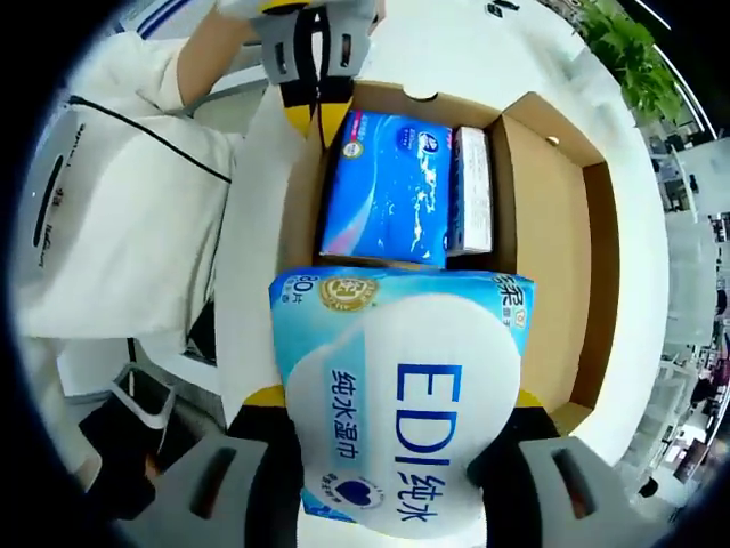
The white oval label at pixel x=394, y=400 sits 6.1 centimetres from the camera.
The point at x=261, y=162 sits 22.0 centimetres from the camera.
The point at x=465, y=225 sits 17.7 centimetres from the camera.
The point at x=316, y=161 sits 16.9 centimetres from the camera.
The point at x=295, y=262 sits 15.4 centimetres from the camera.
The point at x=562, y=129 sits 15.5 centimetres from the camera.
